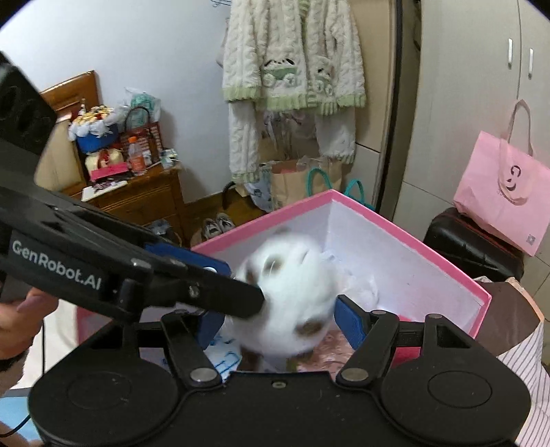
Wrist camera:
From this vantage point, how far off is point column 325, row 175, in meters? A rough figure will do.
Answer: Depth: 1.04 meters.
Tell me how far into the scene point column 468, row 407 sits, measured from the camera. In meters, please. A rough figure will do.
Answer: About 0.03 meters.
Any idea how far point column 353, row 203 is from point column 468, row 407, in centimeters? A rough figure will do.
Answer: Roughly 24 centimeters.
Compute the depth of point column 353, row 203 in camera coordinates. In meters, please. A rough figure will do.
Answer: 0.26 meters or so.
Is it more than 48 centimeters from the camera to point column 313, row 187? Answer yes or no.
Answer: yes
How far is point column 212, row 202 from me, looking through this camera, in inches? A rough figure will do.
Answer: It's about 63 inches away.
